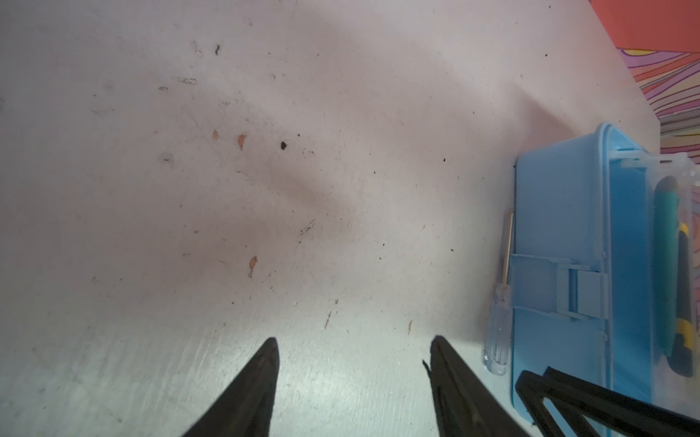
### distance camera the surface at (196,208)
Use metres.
The surface at (196,208) sits about 0.123 m away.

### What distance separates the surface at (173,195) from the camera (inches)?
4.7 in or so.

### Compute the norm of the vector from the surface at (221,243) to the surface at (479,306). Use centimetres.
Looks like 21.8 cm.

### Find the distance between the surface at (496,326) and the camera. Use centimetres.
The camera is 23.2 cm from the surface at (496,326).

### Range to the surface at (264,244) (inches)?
Roughly 5.4 in.

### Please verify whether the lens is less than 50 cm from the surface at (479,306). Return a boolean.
True

